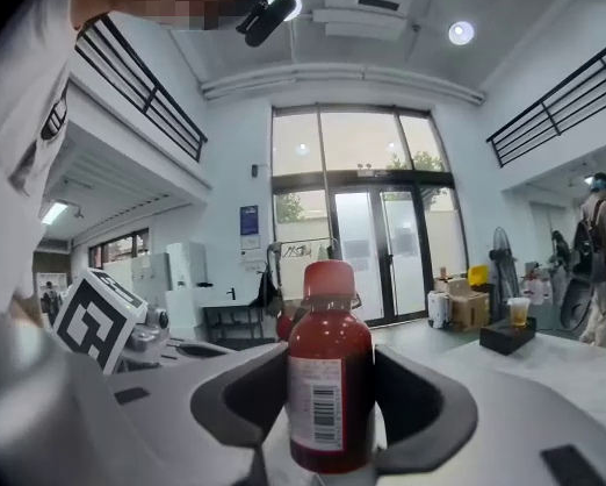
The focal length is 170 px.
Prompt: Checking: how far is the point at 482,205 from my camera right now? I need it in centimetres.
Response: 226.1 centimetres.

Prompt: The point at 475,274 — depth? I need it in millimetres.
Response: 2116 millimetres.

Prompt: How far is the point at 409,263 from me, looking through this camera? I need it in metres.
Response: 2.611 metres.

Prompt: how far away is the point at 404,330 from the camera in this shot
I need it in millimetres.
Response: 2197 millimetres.

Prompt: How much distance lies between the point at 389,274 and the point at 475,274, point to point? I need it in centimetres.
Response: 159.1 centimetres.

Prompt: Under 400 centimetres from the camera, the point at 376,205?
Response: Yes.

